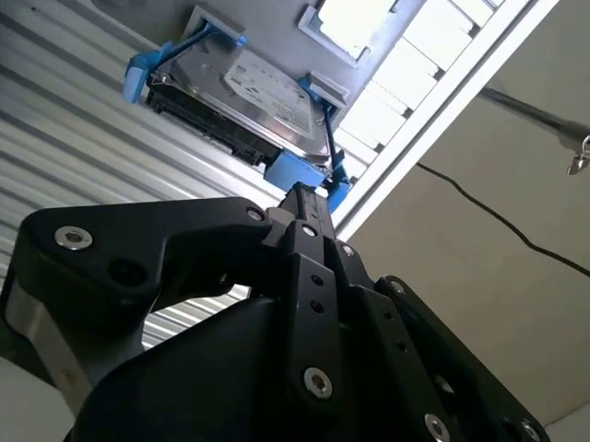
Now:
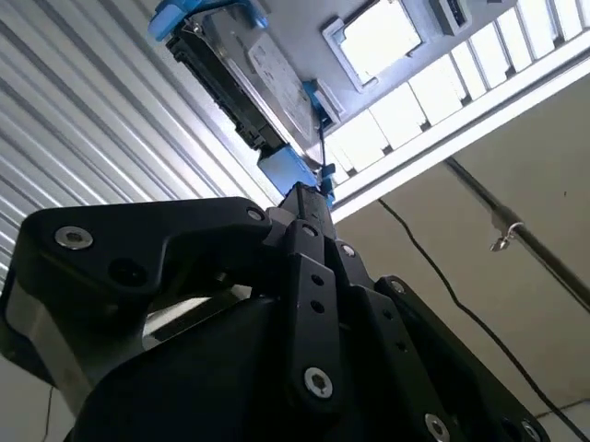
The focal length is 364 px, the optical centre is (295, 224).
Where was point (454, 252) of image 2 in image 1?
[537, 187]
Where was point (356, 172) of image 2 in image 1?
[383, 146]
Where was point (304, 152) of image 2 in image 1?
[305, 150]
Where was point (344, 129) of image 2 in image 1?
[354, 109]
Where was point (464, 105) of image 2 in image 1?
[473, 36]
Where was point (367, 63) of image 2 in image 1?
[352, 37]
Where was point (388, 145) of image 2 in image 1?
[407, 108]
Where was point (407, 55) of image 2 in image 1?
[391, 12]
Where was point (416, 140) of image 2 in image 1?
[433, 92]
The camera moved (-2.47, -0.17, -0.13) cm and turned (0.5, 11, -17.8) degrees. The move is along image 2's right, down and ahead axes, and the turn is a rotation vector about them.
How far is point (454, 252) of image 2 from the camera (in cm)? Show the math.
Same point in image 1: (537, 187)
Lens distortion: small
Without the rotation = (537, 187) rotated by (-0.5, -11, 17.8) degrees = (447, 252)
Shift in x = 447 - 454 = -7 px, too small to triangulate
Estimated depth: about 144.3 cm
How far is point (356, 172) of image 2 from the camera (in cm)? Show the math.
Same point in image 1: (383, 146)
Lens distortion: small
Without the rotation = (383, 146) rotated by (-0.5, -11, 17.8) degrees = (331, 171)
Shift in x = 331 - 356 = -25 px
Pixels from centre = 331 - 295 = 36 px
Depth = (focal length * move right - pixels from centre * move ahead) / shift = (364 * (-2.47) - 36 * (-0.13)) / (-25) = (-899.08 - (-4.68)) / (-25) = -894.4 / (-25) = 35.8 cm
